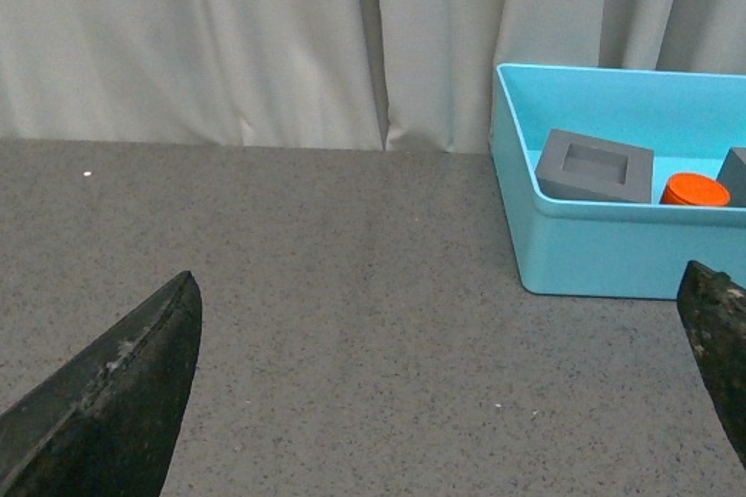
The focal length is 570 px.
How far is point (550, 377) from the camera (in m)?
0.40
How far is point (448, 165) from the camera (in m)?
0.63
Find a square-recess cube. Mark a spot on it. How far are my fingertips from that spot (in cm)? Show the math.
Where the fingertips would meet: at (436, 284), depth ≈ 10.2 cm
Square-recess cube: at (582, 168), depth ≈ 48.4 cm
Ahead = object depth − fingertip depth = 48.4 − 10.2 = 38.2 cm
Right of the fingertips ≈ 16.2 cm
Down from the fingertips ≈ -2.9 cm
Total distance = √(ahead² + right² + down²) = √(38.2² + 16.2² + (-2.9)²) = 41.6 cm
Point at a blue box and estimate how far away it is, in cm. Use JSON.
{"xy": [577, 247], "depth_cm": 42.9}
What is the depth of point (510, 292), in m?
0.47
